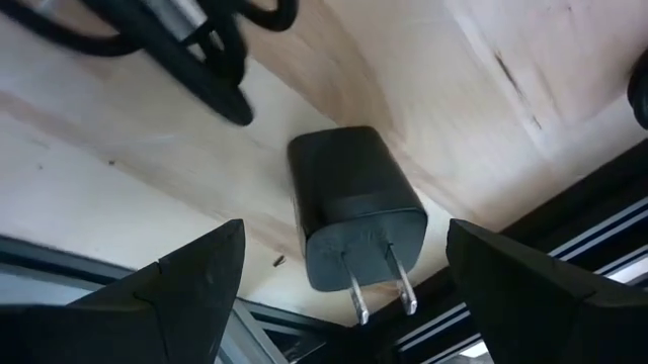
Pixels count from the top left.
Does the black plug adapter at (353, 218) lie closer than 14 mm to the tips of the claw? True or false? False
